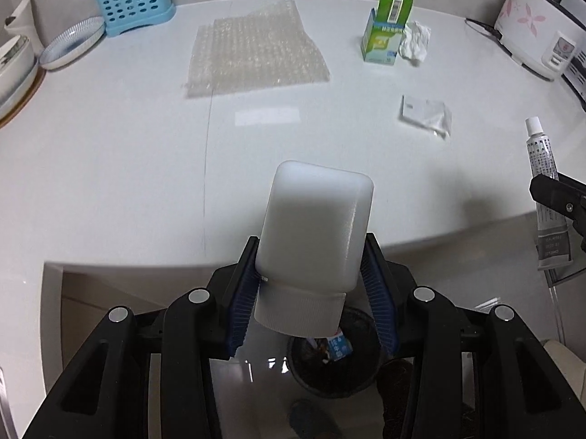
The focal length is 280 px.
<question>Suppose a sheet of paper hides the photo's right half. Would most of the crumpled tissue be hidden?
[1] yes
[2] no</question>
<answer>[1] yes</answer>
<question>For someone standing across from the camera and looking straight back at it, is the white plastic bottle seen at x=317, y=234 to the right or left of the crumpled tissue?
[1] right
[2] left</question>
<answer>[1] right</answer>
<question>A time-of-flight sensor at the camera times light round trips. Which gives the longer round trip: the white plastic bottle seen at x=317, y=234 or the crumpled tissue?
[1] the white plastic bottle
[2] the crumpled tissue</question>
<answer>[2] the crumpled tissue</answer>
